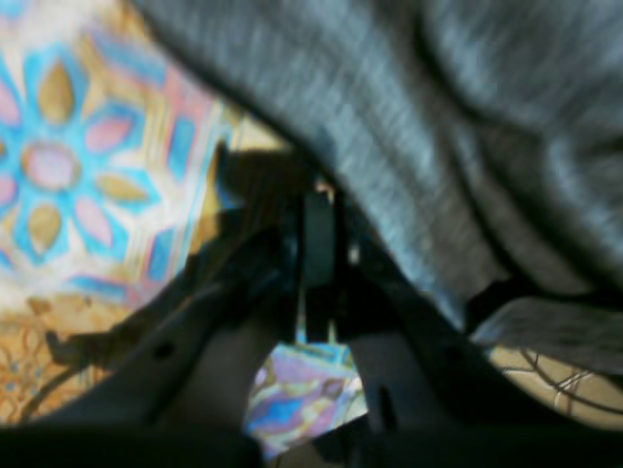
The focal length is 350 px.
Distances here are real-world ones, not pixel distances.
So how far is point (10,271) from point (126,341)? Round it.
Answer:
2 inches
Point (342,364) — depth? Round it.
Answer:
6 inches
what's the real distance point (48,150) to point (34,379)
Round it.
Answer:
4 inches
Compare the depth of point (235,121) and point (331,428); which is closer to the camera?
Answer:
Point (235,121)
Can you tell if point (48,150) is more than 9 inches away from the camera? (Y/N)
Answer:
N
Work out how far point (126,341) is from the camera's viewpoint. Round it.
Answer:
6 inches
